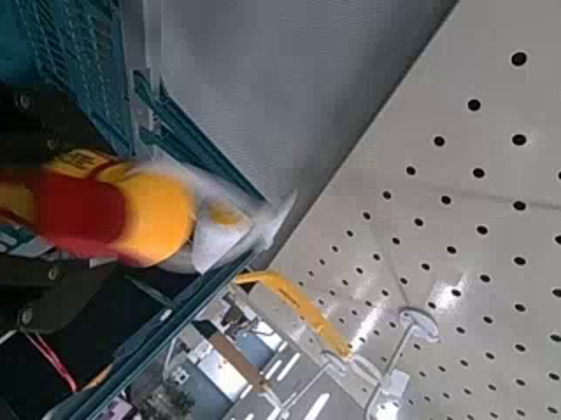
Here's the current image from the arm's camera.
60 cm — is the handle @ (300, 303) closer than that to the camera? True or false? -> true
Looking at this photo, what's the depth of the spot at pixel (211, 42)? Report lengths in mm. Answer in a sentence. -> Relative to the camera, the spot at pixel (211, 42) sits at a depth of 336 mm.
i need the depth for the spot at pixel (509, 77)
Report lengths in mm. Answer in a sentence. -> The spot at pixel (509, 77) appears at a camera distance of 186 mm.
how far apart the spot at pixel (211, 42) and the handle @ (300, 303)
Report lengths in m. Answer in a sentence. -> The distance separating the spot at pixel (211, 42) and the handle @ (300, 303) is roughly 0.238 m.
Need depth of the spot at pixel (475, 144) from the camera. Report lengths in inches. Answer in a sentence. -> In camera coordinates, the spot at pixel (475, 144) has a depth of 8.4 in.
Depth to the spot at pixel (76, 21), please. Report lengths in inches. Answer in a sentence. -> The spot at pixel (76, 21) has a depth from the camera of 9.2 in.
